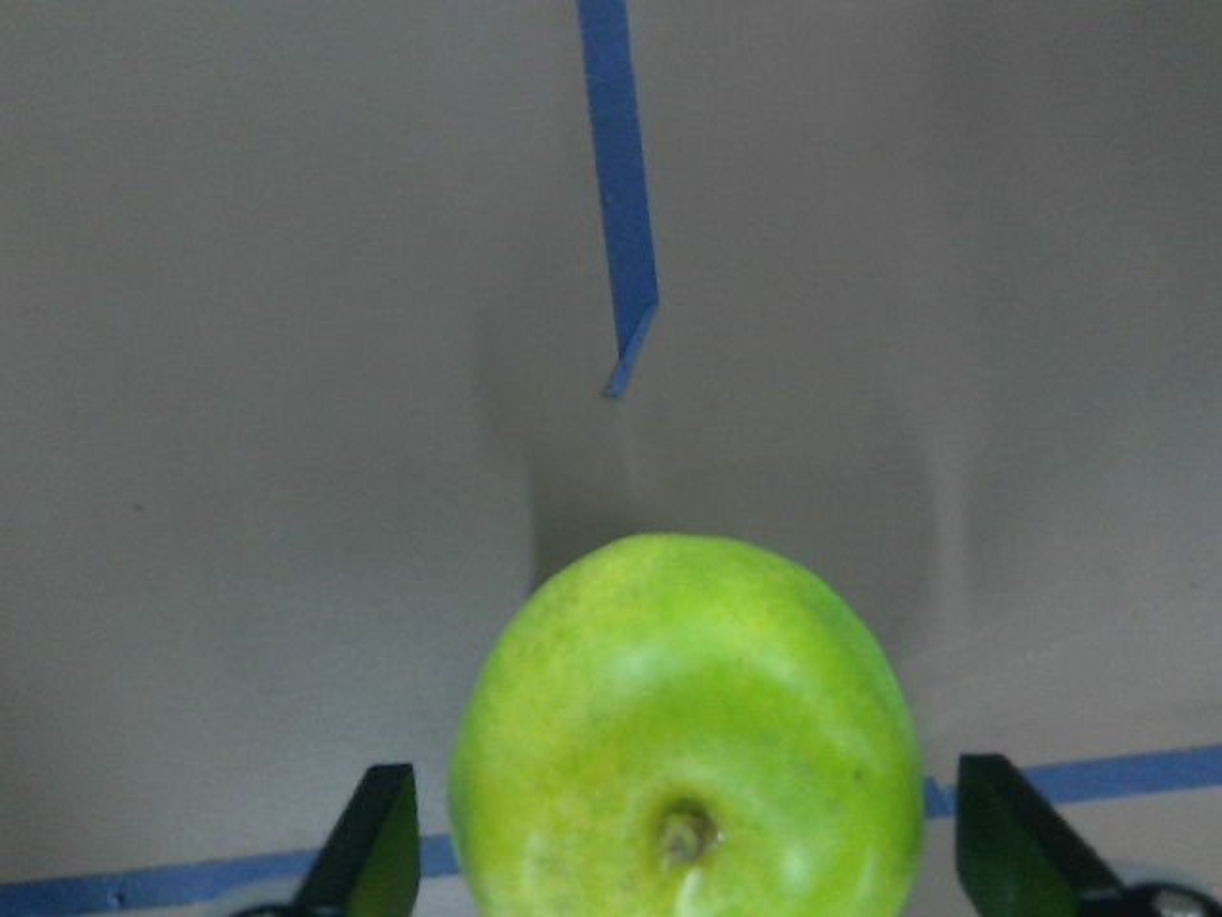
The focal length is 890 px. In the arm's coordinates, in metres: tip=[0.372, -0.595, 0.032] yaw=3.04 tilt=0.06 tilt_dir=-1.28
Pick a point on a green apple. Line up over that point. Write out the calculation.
Green apple: pixel (684, 744)
Going straight down, the gripper lands at: (680, 778)
Offset right in the image ≈ -0.001 m
Offset up in the image ≈ 0.015 m
Image right, in the arm's axes = (cos(yaw), sin(yaw)) = (cos(3.04), sin(3.04)) = (-0.995, 0.101)
Image up, in the arm's axes = (-sin(yaw), cos(yaw)) = (-0.101, -0.995)
Move = offset right · image right + offset up · image up = -0.001 · (-0.995, 0.101) + 0.015 · (-0.101, -0.995) = (-0.001, -0.015) m
New position = tip + move = (0.372, -0.595) + (-0.001, -0.015) = (0.371, -0.610) m
Distance to move = √((-0.001)² + (-0.015)²) = 0.015 m
Lined up before moving (within 0.02 m)? 0.015 < 0.02, so yes
